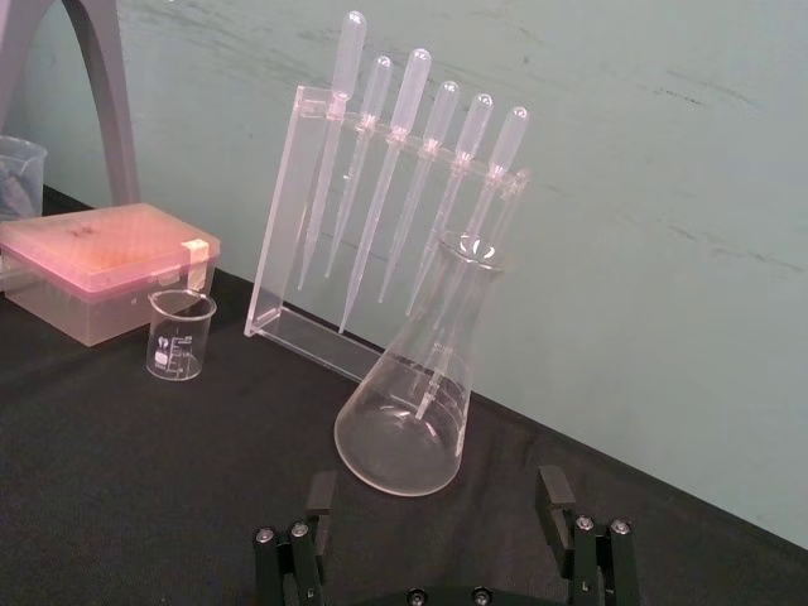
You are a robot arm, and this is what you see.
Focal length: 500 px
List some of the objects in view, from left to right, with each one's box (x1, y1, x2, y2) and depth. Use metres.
- clear plastic container: [0, 203, 220, 346], 0.301 m
- clear plastic container: [0, 136, 47, 221], 0.380 m
- gray plastic stand: [0, 0, 139, 205], 0.324 m
- small glass beaker: [146, 289, 216, 381], 0.301 m
- clear plastic pipette: [298, 11, 366, 289], 0.302 m
- clear plastic pipette: [324, 56, 391, 278], 0.326 m
- glass conical flask: [335, 232, 501, 496], 0.304 m
- clear plastic pipette: [340, 49, 432, 332], 0.307 m
- clear plastic pipette: [377, 81, 460, 303], 0.309 m
- clear plastic pipette: [407, 93, 494, 316], 0.305 m
- clear plastic pipette: [466, 107, 529, 235], 0.302 m

